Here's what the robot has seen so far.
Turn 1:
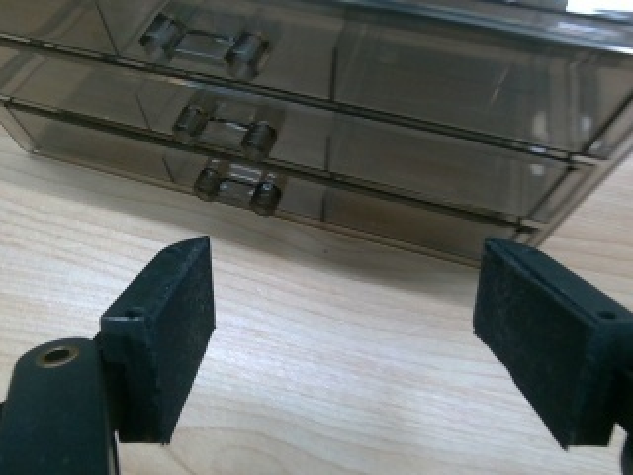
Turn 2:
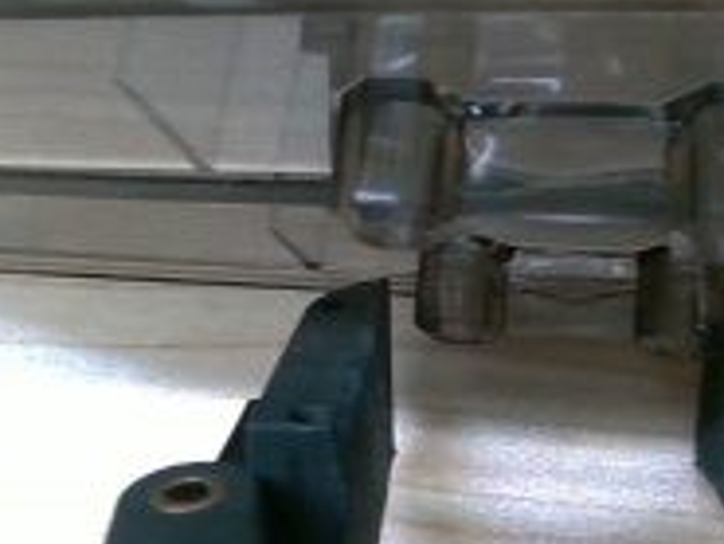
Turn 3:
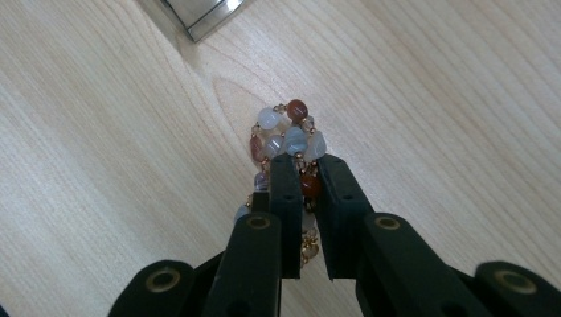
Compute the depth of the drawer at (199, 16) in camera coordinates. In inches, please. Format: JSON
{"answer_in": 5.2}
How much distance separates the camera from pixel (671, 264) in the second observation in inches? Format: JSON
{"answer_in": 3.0}
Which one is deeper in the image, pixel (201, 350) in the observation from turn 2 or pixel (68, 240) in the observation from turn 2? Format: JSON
{"answer": "pixel (201, 350) in the observation from turn 2"}
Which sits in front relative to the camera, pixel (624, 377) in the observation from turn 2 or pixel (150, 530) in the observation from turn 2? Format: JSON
{"answer": "pixel (150, 530) in the observation from turn 2"}
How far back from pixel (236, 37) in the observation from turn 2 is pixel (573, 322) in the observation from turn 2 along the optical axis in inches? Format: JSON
{"answer_in": 1.9}
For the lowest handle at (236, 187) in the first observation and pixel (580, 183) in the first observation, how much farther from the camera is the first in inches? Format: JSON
{"answer_in": 2.0}
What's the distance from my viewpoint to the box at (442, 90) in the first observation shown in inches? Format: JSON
{"answer_in": 4.5}
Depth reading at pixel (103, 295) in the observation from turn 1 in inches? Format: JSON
{"answer_in": 6.9}
